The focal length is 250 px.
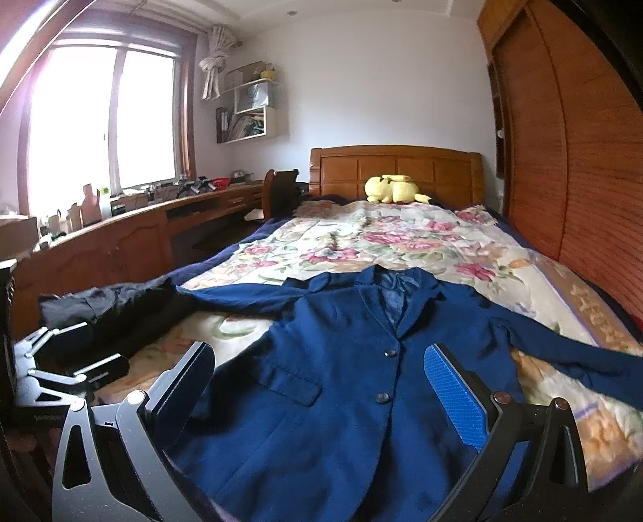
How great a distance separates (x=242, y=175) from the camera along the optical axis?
2162 mm

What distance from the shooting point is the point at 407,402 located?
0.921 feet

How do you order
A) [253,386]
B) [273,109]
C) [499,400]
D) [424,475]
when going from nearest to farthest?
[499,400], [424,475], [253,386], [273,109]

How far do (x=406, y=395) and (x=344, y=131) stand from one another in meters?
2.040

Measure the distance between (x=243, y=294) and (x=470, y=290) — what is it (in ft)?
1.774

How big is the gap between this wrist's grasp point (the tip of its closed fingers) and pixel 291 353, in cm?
27.8

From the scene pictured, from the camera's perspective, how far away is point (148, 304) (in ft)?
1.314

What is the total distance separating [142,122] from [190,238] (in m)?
1.027

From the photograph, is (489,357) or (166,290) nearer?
(489,357)

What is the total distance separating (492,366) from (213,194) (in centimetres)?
167.9

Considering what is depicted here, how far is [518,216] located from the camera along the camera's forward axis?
1159mm

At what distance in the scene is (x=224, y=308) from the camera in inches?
20.47

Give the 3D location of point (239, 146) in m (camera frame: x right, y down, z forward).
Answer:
(-0.806, -1.231, 2.106)

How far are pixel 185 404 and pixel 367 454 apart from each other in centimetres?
22.4

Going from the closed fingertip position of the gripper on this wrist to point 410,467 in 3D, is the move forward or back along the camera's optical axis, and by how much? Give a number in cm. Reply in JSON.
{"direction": "forward", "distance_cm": 5.5}

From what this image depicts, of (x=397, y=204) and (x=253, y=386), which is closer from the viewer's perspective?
(x=253, y=386)

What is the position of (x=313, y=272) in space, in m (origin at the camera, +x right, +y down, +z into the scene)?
(-0.027, -0.004, 0.750)

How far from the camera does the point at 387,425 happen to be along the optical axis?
25.0 cm

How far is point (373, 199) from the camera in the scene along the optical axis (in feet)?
5.335

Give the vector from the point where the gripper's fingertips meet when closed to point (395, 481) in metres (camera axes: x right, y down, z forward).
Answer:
(0.070, 0.168, 0.043)

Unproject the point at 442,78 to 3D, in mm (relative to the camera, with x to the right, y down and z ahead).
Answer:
(987, -1602, 1400)

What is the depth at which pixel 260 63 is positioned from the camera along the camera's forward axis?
5.312ft

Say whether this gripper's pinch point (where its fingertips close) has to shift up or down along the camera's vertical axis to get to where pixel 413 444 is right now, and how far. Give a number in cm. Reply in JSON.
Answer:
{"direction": "down", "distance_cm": 15.1}

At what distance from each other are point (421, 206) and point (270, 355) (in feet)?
4.721

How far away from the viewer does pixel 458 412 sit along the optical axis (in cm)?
7.3

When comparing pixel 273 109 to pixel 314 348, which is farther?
pixel 273 109

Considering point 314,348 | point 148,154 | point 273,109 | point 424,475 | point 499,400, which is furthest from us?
point 273,109
